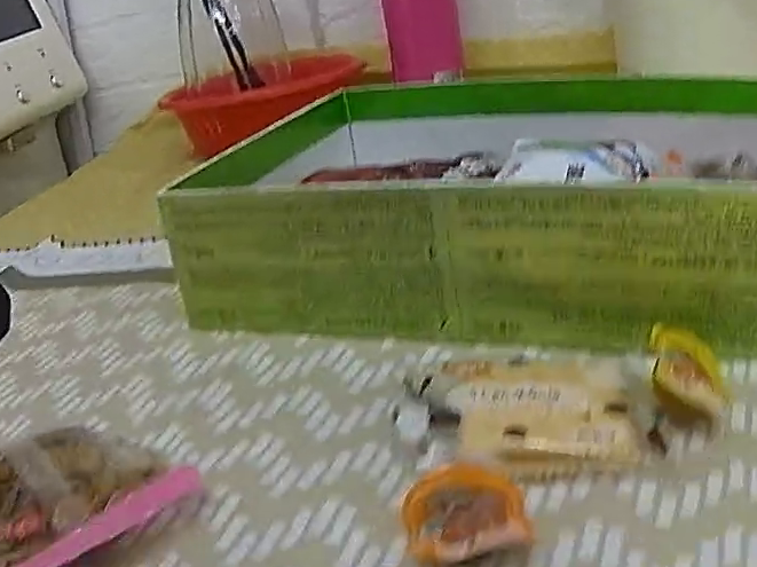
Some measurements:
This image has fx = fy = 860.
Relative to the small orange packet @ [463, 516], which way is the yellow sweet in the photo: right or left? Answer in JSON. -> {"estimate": "right"}
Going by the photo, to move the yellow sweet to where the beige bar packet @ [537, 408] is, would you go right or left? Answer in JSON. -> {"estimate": "left"}
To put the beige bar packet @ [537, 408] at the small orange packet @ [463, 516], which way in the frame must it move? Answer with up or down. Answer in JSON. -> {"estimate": "down"}
